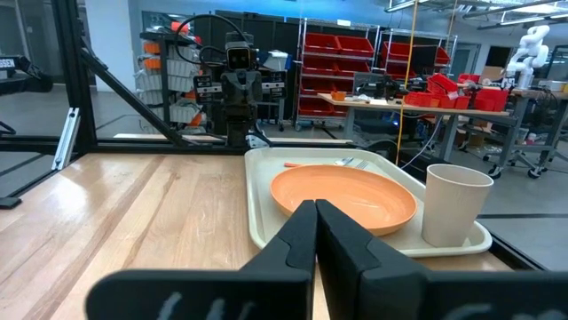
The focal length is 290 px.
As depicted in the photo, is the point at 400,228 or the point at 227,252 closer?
the point at 227,252

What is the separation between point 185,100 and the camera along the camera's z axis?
2.684 meters

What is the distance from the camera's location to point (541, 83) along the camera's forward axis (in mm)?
2644

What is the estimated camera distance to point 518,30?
459.8 cm

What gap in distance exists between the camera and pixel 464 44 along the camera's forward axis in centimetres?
471.7

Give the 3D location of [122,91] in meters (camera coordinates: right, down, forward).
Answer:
(-0.352, -0.152, 0.613)

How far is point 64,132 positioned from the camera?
599 millimetres

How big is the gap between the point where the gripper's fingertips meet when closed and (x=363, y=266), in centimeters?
5.0

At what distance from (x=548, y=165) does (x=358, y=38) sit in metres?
2.665

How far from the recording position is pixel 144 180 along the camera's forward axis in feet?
1.767

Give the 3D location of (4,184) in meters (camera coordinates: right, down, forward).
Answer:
(-0.480, 0.039, 0.485)

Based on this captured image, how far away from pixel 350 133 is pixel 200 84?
8.028ft

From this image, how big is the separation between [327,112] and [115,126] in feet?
8.223

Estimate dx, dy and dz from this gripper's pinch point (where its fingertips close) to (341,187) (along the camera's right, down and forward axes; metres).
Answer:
(0.097, 0.030, 0.437)

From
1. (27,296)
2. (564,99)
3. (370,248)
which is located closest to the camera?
(370,248)

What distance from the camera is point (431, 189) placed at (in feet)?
1.249

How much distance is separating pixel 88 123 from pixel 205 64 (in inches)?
12.85

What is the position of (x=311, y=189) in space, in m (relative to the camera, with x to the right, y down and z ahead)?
(0.048, 0.051, 0.528)

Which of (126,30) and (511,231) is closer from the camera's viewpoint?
(511,231)

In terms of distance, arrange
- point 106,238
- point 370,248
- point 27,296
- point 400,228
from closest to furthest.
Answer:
point 370,248
point 27,296
point 106,238
point 400,228

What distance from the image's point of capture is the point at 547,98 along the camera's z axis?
2581 mm

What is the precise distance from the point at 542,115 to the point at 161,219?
11.700ft

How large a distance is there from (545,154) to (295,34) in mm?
3143

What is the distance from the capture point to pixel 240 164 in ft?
2.121

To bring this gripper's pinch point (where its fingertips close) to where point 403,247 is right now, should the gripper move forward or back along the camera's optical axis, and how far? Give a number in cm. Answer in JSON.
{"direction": "forward", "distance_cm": 27.9}

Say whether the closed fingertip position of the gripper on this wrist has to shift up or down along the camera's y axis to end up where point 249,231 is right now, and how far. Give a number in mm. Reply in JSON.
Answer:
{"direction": "down", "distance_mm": 71}

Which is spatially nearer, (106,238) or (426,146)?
(106,238)
